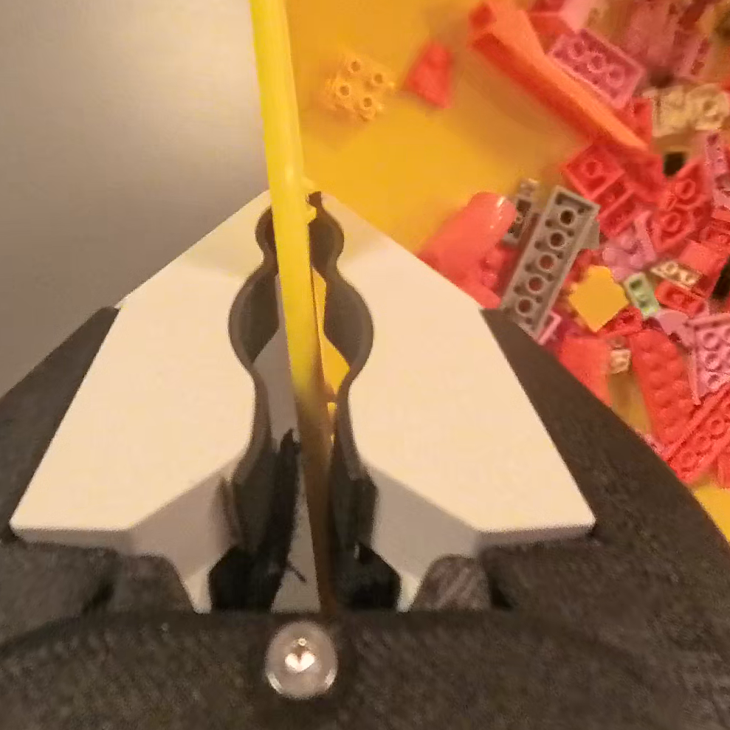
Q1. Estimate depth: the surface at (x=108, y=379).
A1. I'd say 81 millimetres.

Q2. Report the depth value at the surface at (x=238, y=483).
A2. Maybe 72 millimetres.

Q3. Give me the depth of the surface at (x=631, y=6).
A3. Depth: 186 millimetres.

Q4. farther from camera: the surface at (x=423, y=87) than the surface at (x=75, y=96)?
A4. no

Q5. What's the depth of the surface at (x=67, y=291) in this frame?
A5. It's 293 millimetres away.

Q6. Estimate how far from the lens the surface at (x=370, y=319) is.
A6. That's 95 millimetres.

